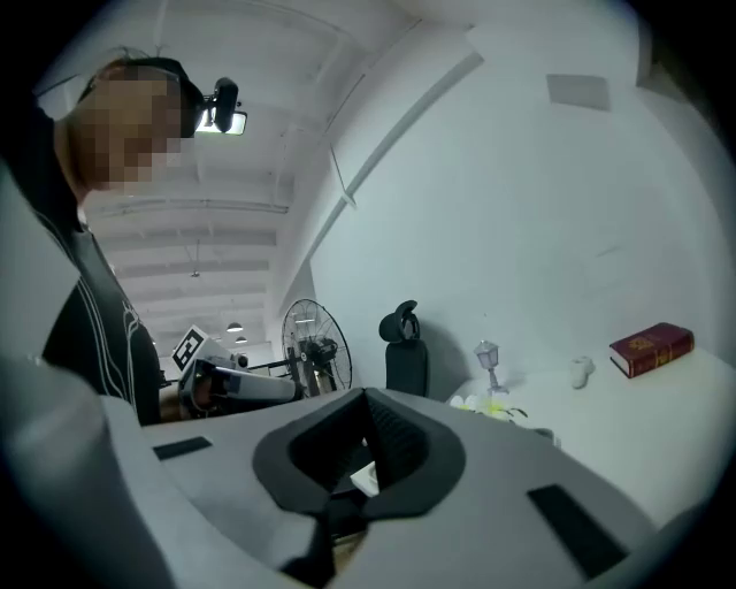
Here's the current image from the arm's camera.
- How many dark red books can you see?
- Just one.
- Please report how much more distance separates the camera from point [276, 282] than from point [358, 166]. Use cm. Return JSON.
- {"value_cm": 235.4}
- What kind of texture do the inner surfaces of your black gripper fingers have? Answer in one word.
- Ridged
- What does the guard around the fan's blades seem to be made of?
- It seems to be made of metal wire.
- Based on this photo, what's the distance between point [285, 266] and the spot at [489, 404]? Use cm. Return JSON.
- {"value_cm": 302.7}
- I'm trying to tell which is farther from the camera, point [468, 148] or the spot at [489, 404]. Return JSON.
- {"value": "point [468, 148]"}
